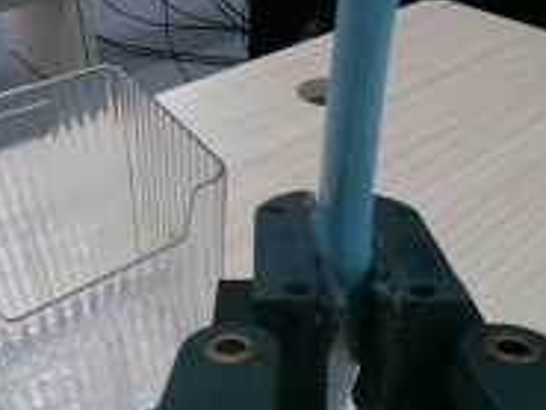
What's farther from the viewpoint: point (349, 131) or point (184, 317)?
point (184, 317)
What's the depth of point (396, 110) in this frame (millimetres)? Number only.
483
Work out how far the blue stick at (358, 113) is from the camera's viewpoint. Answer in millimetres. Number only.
79
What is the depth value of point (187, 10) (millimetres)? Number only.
2091
